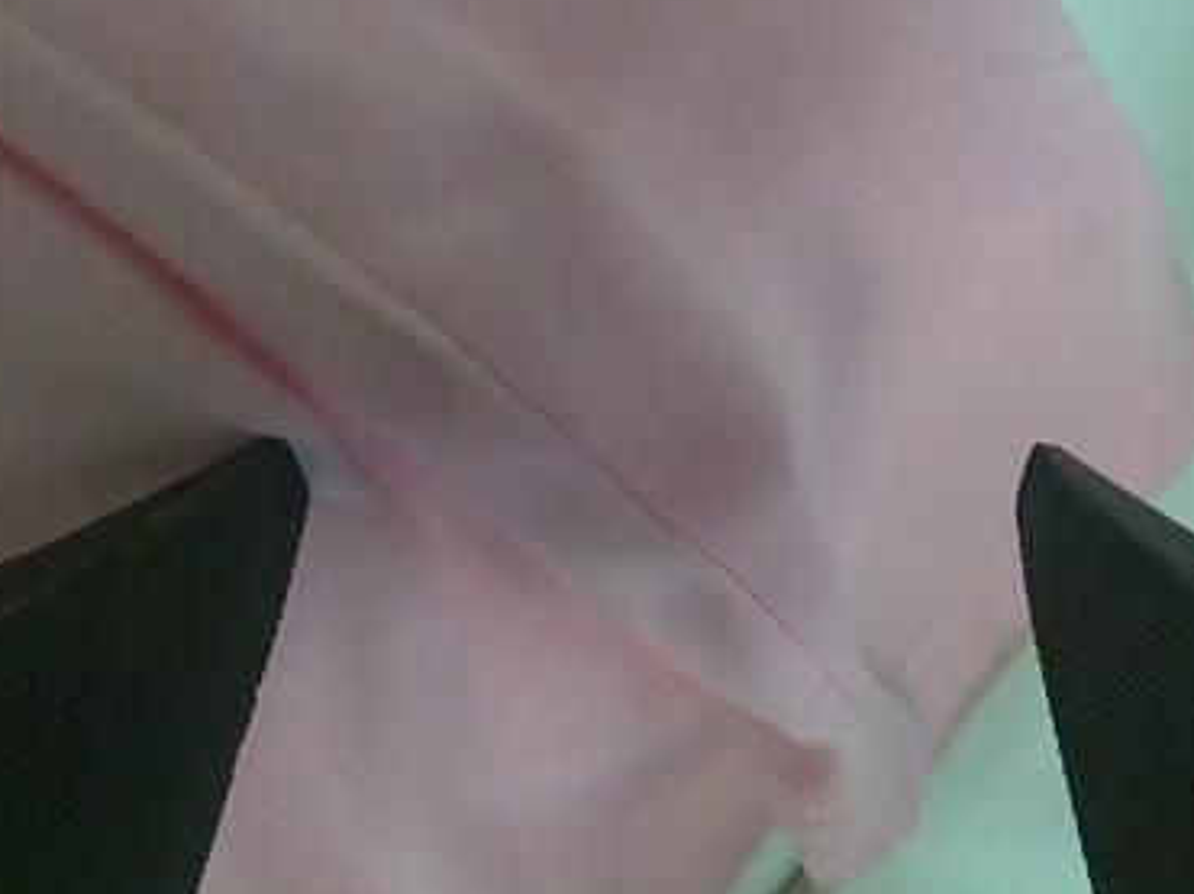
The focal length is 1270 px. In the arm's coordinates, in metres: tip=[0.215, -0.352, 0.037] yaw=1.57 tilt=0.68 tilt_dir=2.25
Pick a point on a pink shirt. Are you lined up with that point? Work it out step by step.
Pink shirt: pixel (424, 4)
Where the gripper would land if lowered straight down: (577, 394)
Offset right in the image ~ -0.015 m
Offset up in the image ~ 0.051 m
Image right, in the arm's axes = (cos(yaw), sin(yaw)) = (cos(1.57), sin(1.57)) = (0.001, 1.000)
Image up, in the arm's axes = (-sin(yaw), cos(yaw)) = (-1.000, 0.001)
Move = offset right * image right + offset up * image up = -0.015 * (0.001, 1.000) + 0.051 * (-1.000, 0.001) = (-0.051, -0.015) m
Target = tip + move = (0.215, -0.352) + (-0.051, -0.015) = (0.164, -0.367) m
Distance to move = sqrt((-0.051)**2 + (-0.015)**2) = 0.053 m
Lined up (within 0.02 m)? 0.053 >= 0.02, so no
